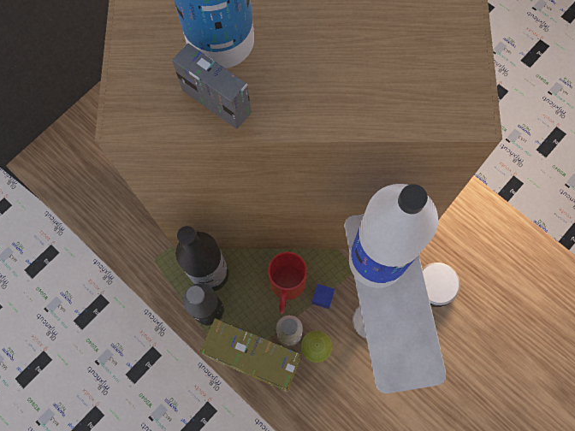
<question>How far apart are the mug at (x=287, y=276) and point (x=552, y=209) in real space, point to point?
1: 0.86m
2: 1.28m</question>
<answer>2</answer>
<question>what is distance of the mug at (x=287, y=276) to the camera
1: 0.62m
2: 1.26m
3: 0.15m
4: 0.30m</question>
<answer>2</answer>
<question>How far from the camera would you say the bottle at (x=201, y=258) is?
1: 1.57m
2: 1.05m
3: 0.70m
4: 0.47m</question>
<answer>2</answer>
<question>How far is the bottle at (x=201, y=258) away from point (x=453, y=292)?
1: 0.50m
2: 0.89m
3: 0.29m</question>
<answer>1</answer>
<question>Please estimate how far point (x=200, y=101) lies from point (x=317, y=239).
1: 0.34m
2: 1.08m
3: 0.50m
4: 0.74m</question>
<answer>3</answer>
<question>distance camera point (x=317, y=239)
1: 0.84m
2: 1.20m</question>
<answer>2</answer>
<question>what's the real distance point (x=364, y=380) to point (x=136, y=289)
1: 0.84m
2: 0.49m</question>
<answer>2</answer>
